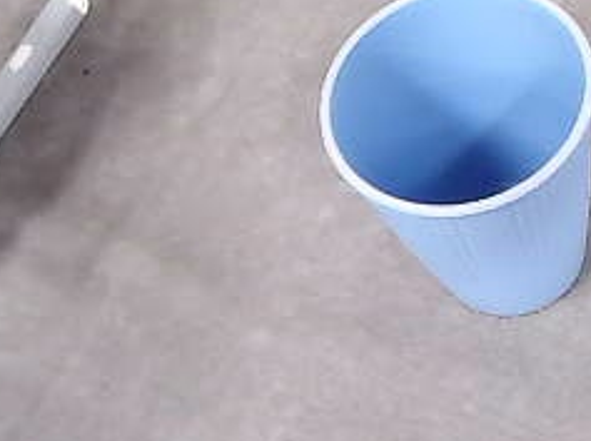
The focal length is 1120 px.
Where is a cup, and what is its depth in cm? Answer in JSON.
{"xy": [460, 95], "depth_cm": 39.1}
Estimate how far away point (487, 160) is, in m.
0.418
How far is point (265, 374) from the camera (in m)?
0.425
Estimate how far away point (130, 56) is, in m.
0.523
